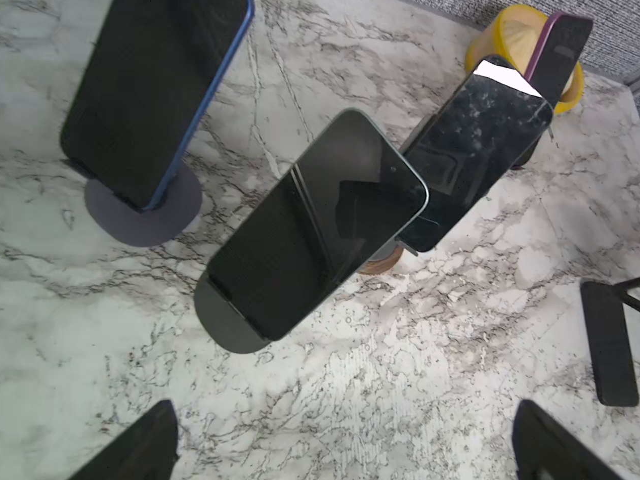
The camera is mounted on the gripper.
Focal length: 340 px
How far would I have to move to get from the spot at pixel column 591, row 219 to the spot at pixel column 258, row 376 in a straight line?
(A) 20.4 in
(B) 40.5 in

(A)

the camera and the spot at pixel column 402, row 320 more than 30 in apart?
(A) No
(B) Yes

(A)

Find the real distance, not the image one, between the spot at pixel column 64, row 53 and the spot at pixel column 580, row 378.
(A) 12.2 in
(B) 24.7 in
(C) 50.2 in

(B)

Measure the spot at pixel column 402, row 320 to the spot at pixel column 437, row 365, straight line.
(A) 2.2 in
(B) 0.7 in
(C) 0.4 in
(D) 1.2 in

(A)

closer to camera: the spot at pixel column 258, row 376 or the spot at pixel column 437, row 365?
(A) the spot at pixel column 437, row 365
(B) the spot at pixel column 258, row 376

(B)

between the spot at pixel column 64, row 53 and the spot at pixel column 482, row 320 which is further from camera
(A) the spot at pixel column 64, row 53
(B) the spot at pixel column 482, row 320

(B)

